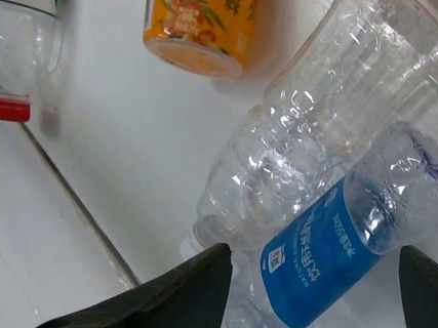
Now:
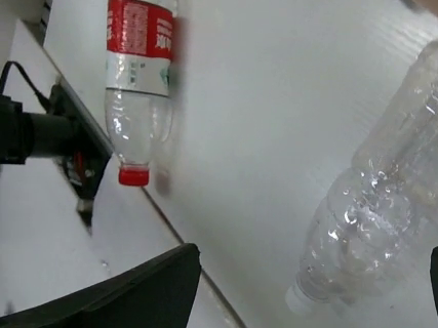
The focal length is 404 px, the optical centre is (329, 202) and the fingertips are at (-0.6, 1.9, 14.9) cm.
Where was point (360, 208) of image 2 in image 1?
[267, 149]
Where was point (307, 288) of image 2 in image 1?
[205, 239]
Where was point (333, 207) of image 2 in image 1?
[238, 147]
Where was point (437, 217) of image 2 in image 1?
[352, 166]
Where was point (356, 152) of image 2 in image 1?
[269, 84]
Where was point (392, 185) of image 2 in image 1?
[304, 124]
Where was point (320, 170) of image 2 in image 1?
[227, 103]
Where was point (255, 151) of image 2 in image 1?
[157, 84]
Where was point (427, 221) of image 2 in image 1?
[341, 171]
